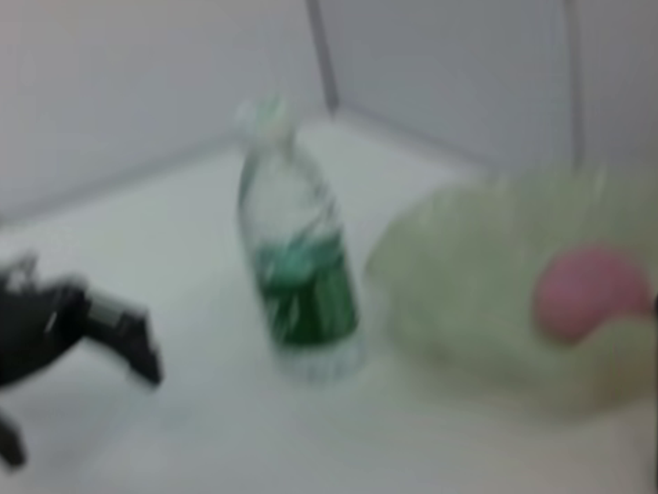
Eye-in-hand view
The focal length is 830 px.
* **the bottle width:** 5.8cm
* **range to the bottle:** 46.2cm
